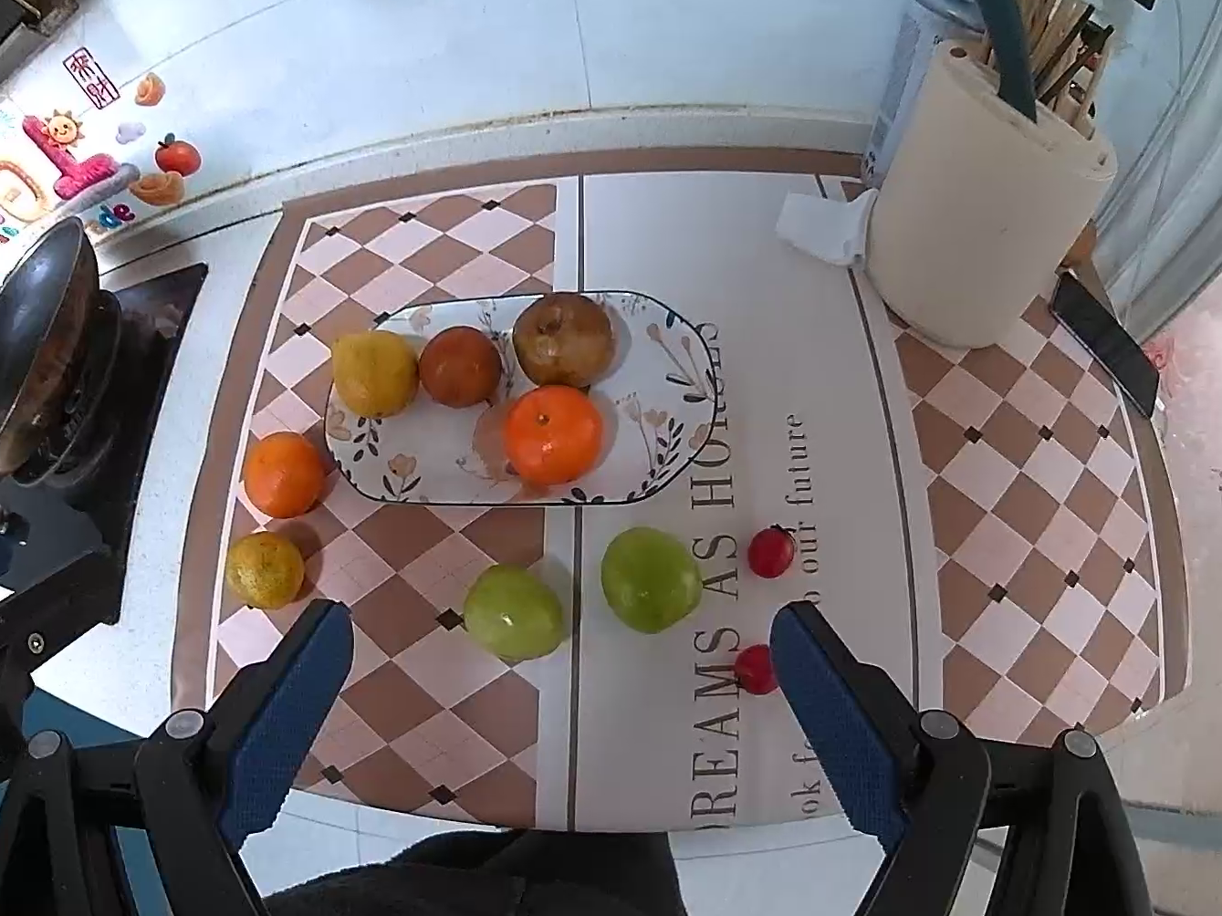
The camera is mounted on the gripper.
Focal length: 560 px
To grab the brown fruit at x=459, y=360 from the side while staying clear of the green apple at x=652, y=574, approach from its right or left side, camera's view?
left
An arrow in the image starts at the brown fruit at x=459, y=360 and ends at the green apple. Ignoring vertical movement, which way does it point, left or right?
right
